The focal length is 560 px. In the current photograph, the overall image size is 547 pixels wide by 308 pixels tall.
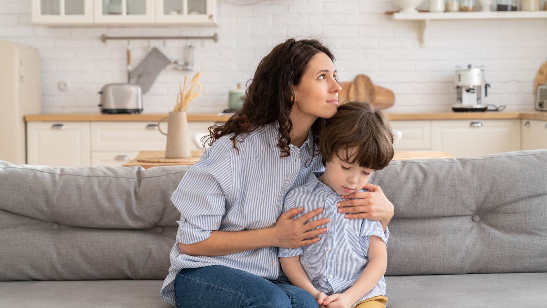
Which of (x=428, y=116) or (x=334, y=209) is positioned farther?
(x=428, y=116)

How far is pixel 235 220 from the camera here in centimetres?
154

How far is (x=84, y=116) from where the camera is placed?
4.25 metres

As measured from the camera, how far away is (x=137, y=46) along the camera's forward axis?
4840 mm

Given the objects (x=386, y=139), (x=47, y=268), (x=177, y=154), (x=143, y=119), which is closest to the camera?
(x=386, y=139)

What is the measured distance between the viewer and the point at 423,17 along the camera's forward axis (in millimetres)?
4531

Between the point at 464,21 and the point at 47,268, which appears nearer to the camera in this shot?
the point at 47,268

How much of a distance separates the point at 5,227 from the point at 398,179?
4.18ft

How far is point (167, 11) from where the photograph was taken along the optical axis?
4508 mm

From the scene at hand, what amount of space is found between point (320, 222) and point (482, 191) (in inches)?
24.5

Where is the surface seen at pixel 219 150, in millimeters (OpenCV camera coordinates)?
(-151, -9, 1552)

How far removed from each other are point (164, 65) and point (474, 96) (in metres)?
2.62

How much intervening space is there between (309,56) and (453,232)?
0.75m

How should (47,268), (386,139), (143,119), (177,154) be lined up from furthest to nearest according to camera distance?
(143,119) → (177,154) → (47,268) → (386,139)

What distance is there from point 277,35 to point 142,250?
333cm

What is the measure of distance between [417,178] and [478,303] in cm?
44

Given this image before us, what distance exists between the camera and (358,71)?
4.83 meters

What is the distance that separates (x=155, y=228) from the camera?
1840mm

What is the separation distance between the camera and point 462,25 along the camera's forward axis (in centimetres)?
479

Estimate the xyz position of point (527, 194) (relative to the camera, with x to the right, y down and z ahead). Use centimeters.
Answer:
(82, 13, 180)

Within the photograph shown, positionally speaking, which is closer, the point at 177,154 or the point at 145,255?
the point at 145,255

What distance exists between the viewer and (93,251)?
178cm

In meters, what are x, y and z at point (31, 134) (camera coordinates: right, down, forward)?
(-1.89, -0.15, 4.36)
